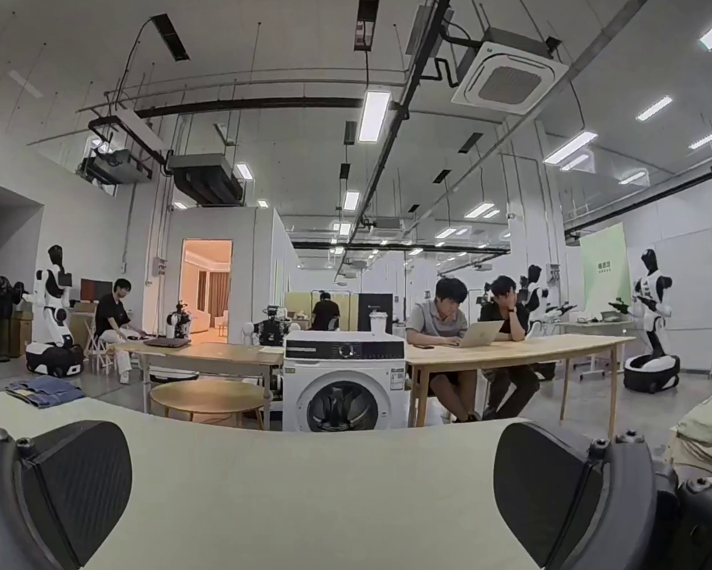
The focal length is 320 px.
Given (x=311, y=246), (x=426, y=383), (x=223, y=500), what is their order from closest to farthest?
(x=223, y=500)
(x=426, y=383)
(x=311, y=246)

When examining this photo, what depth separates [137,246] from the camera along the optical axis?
5.336m

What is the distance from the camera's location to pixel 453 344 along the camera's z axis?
84.50 inches

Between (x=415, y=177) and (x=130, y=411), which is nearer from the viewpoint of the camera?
(x=130, y=411)

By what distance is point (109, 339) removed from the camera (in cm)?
310.2

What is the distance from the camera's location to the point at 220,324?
21.135 ft

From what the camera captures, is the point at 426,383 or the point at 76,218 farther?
the point at 76,218

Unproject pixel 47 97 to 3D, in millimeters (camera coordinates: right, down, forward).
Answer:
(-6682, -4143, 3991)

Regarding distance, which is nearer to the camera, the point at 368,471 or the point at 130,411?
the point at 368,471

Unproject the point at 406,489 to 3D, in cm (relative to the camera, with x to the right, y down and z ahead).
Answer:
(13.2, 47.5, 66.2)

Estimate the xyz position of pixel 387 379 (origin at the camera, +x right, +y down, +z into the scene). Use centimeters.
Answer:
(16.0, 45.7, 153.5)

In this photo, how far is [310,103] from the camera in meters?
3.888

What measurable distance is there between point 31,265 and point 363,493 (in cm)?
553.2

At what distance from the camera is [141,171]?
15.985 feet

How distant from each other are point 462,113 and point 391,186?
151.41 inches

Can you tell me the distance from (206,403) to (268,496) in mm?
1253

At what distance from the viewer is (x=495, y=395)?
2.357 metres

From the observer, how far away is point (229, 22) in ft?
12.001

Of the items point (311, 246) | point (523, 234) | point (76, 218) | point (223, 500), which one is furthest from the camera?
point (311, 246)

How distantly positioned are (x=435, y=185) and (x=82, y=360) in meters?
10.417

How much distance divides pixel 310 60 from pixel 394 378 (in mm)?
5581

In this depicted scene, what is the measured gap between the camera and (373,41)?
173.01 inches

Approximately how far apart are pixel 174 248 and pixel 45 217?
9.628ft
